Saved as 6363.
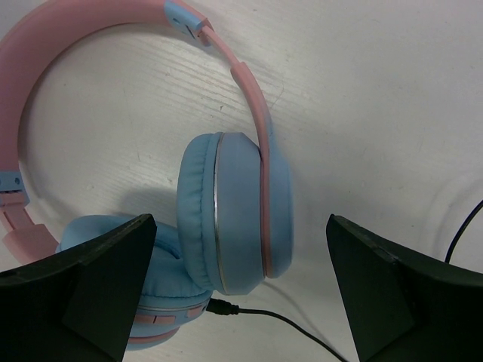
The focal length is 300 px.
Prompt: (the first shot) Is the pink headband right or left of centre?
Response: left

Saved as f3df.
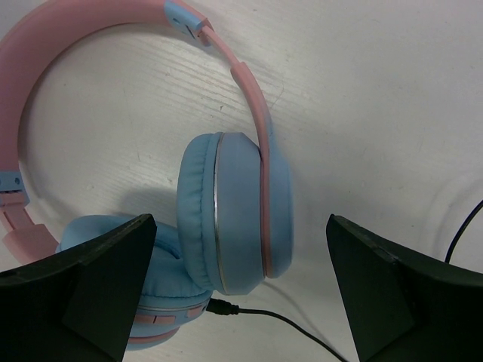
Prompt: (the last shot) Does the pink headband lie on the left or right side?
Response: left

